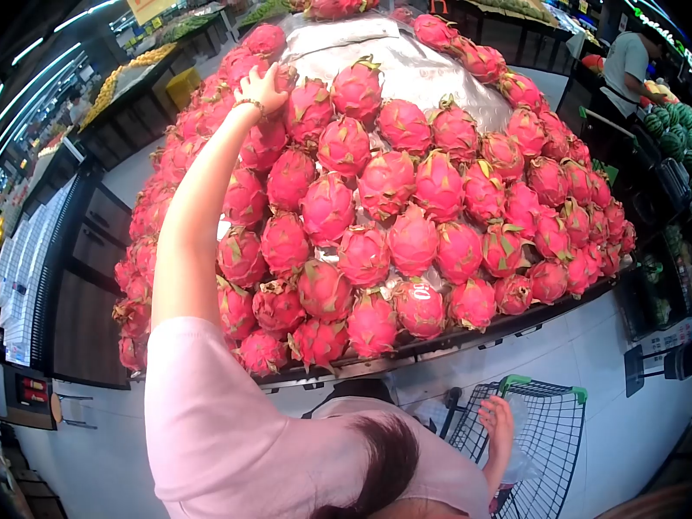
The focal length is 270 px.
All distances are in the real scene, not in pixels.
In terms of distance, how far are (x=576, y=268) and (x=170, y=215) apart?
2.309 ft

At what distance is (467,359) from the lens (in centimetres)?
114.0

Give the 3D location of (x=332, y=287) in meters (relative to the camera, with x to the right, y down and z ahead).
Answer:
(-0.022, 0.046, 0.442)

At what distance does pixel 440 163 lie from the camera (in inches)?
16.01

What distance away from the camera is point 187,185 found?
0.253 meters

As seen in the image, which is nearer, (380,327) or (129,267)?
(380,327)

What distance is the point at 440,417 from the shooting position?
107.0cm

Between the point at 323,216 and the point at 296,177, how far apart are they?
85 millimetres

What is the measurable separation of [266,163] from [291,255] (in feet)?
0.577

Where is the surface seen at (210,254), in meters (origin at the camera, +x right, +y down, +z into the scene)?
(-0.145, -0.006, 0.258)

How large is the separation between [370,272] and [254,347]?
248 mm

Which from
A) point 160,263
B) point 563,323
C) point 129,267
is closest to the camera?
point 160,263

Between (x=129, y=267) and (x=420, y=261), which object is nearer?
(x=420, y=261)

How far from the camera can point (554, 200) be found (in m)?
0.423

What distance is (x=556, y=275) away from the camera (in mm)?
410

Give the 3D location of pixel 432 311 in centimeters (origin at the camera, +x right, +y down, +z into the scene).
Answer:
(15.0, 8.9, 43.9)

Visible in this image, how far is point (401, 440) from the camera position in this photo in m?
0.172

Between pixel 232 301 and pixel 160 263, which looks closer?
pixel 160 263

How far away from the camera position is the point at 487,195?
1.352 ft

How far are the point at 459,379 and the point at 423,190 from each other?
1133 mm

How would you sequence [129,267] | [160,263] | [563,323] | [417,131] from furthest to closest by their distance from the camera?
[563,323]
[129,267]
[417,131]
[160,263]

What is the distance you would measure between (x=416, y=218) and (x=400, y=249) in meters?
0.058

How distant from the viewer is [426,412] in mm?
1123
